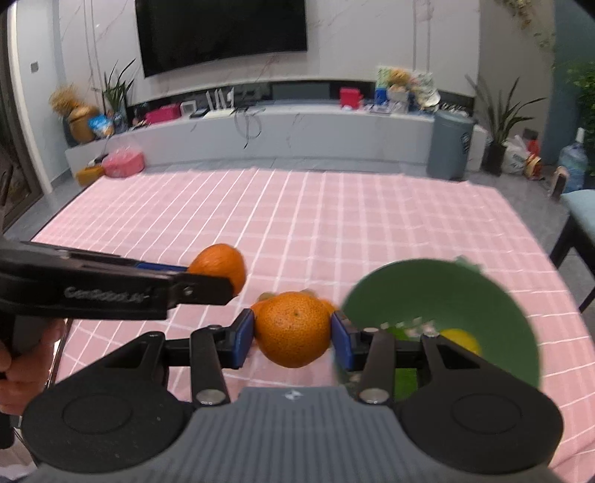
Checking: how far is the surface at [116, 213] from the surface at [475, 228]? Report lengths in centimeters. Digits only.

74.7

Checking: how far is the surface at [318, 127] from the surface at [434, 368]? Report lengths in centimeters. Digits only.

172.5

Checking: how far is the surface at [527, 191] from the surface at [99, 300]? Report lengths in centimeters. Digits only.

220.9

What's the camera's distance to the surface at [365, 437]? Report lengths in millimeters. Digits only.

42

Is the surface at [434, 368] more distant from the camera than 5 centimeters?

Yep

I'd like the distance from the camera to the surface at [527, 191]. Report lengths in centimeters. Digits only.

141.1

